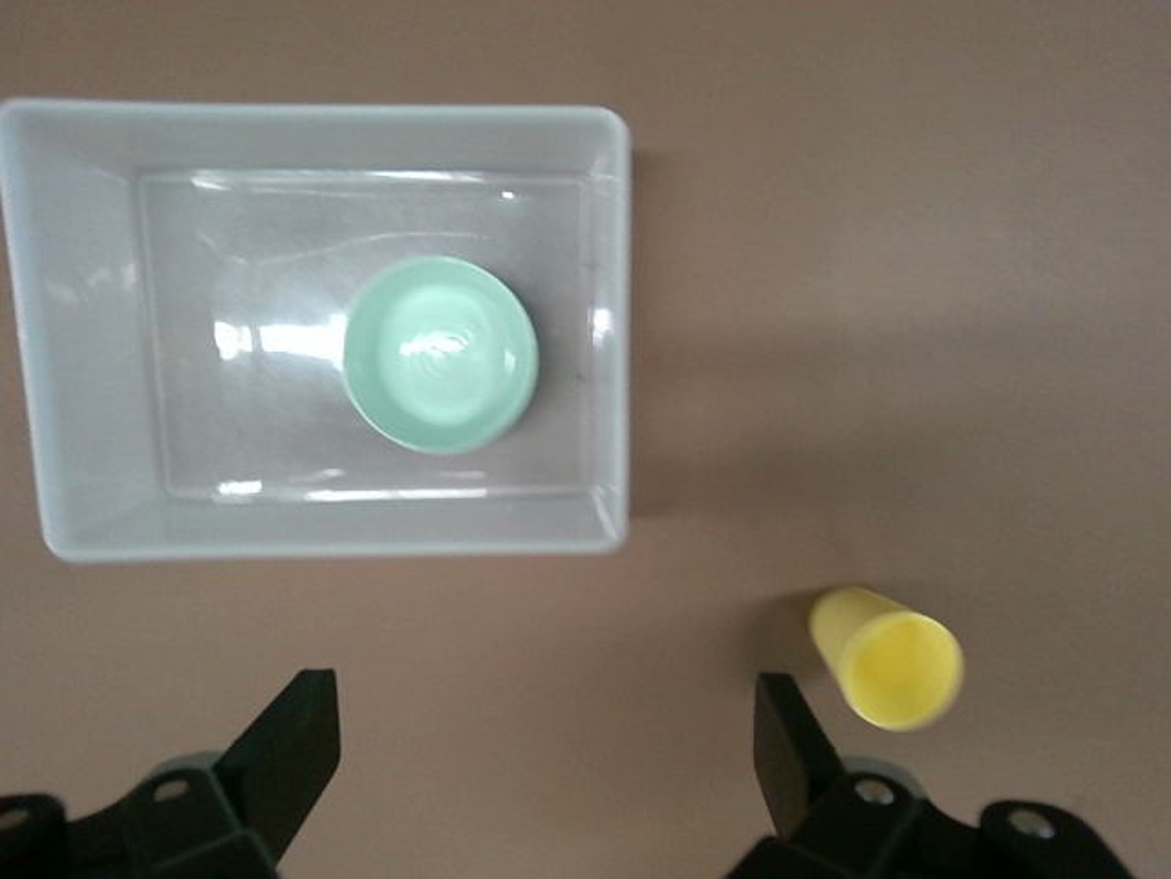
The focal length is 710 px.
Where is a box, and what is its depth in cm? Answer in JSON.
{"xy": [74, 328], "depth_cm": 40.6}
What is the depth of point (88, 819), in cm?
10.8
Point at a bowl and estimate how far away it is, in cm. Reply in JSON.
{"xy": [443, 356], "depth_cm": 48.2}
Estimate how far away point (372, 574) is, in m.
0.505
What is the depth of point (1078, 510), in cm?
53.1
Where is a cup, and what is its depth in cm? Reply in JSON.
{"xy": [888, 660], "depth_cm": 50.5}
